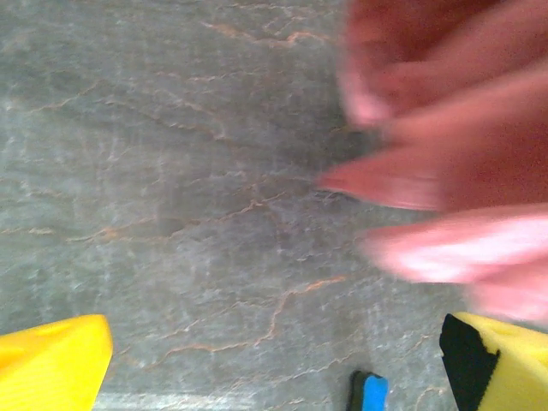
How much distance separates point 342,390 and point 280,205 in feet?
0.68

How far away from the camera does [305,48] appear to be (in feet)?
1.18

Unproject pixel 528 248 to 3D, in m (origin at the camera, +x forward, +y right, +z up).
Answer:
(0.118, 0.092, -0.015)

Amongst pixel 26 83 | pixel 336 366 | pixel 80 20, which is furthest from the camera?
pixel 336 366

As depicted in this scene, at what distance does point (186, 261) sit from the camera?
0.28 meters

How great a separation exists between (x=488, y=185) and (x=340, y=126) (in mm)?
265

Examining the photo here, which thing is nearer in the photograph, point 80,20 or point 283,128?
point 80,20

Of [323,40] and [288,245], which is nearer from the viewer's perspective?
[288,245]

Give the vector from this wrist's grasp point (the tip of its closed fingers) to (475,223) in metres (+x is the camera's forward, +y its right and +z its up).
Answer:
(0.022, 0.070, 0.029)

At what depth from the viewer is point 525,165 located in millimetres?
115

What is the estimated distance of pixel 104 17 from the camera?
10.11 inches

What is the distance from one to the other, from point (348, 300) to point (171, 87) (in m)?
0.28

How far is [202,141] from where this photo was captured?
0.29 m

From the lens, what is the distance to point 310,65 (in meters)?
0.36

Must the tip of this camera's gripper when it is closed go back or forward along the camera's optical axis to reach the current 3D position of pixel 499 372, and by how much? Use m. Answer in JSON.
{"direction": "back", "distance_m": 0.024}

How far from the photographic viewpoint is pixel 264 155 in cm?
32.2

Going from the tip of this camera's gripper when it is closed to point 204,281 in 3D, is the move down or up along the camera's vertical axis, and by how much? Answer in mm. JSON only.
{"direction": "down", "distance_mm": 28}

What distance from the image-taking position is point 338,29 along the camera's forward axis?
388 millimetres

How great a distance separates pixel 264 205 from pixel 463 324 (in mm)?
244

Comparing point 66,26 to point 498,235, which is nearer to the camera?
point 498,235

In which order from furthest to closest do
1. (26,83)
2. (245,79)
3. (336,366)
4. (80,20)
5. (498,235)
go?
(336,366) > (245,79) > (80,20) > (26,83) > (498,235)

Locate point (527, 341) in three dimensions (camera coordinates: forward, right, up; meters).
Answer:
(0.071, 0.055, -0.029)

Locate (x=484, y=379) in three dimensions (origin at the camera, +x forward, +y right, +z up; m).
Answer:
(0.075, 0.048, -0.039)

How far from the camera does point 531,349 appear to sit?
68mm

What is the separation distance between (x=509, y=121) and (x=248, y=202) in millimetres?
221

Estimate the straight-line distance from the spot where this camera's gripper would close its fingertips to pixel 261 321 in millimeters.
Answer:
225
